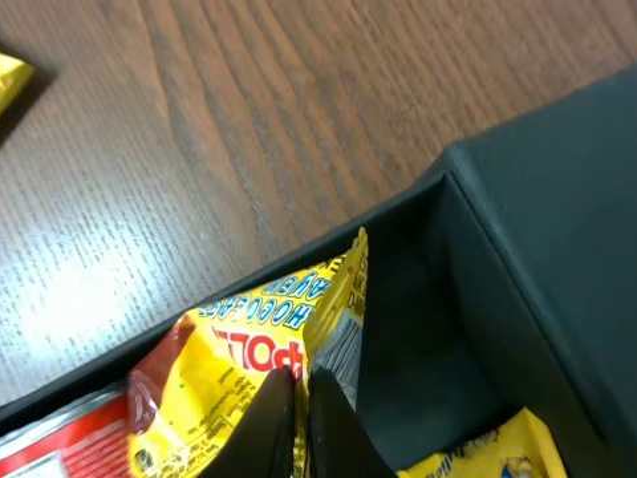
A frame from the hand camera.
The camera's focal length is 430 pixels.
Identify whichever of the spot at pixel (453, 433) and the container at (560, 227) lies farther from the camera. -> the spot at pixel (453, 433)
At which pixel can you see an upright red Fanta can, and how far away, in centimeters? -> The camera can't see the upright red Fanta can from here.
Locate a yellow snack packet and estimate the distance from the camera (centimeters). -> (255, 352), 9.5 centimeters
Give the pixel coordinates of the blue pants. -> I can't tell, because I don't see any blue pants.
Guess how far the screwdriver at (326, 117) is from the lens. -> No screwdriver in view, so I can't say.
